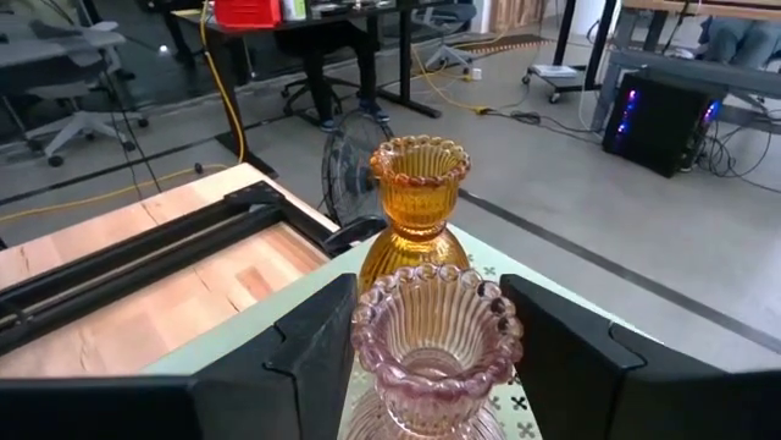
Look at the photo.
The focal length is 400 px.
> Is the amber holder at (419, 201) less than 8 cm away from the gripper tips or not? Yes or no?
yes
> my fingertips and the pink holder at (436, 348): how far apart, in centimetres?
approx. 1.7 cm
